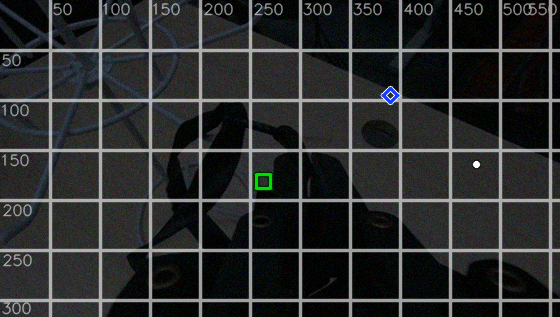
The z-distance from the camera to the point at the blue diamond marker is 430 millimeters.
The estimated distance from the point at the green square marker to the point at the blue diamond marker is 236 millimeters.
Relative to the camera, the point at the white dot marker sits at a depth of 358 millimeters.
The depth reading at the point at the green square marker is 352 millimeters.
